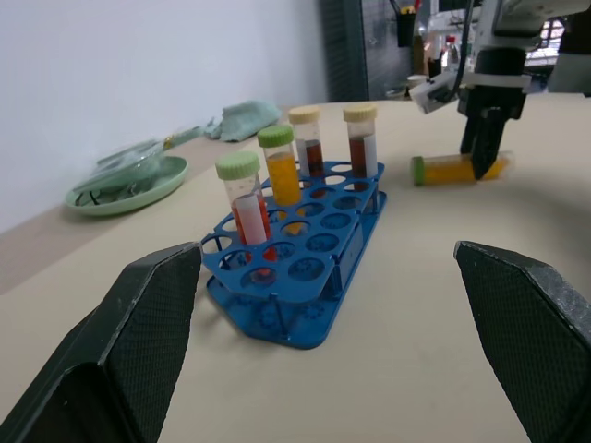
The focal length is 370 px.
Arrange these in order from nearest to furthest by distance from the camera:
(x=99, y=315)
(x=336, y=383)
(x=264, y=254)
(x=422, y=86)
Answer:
(x=99, y=315) → (x=336, y=383) → (x=264, y=254) → (x=422, y=86)

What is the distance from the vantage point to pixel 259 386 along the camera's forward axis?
0.23 m

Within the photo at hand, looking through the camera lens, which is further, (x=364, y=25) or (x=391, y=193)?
(x=364, y=25)

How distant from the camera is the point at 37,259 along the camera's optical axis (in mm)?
443

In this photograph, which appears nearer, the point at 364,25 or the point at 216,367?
the point at 216,367

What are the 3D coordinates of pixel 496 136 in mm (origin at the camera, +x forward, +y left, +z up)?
(384, -214, 92)

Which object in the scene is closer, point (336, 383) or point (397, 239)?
point (336, 383)

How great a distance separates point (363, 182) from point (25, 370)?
0.34 m

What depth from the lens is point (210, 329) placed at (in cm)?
28.8

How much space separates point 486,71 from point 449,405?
0.33m

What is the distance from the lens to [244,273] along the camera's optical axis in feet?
0.90

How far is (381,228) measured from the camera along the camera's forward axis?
376 millimetres

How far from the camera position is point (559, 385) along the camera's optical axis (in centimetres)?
6.3

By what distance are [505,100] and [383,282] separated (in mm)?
241

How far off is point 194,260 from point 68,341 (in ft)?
0.13

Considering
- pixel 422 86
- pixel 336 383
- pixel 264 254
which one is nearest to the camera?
pixel 336 383

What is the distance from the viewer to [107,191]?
1.765ft

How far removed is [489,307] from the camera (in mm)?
86

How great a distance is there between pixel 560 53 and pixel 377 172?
77.3 cm

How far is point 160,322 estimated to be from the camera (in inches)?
2.92

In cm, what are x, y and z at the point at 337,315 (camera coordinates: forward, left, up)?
(28.0, -3.3, -7.1)

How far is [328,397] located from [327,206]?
174 millimetres

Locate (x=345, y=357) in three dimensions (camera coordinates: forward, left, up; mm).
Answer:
(243, -34, -91)
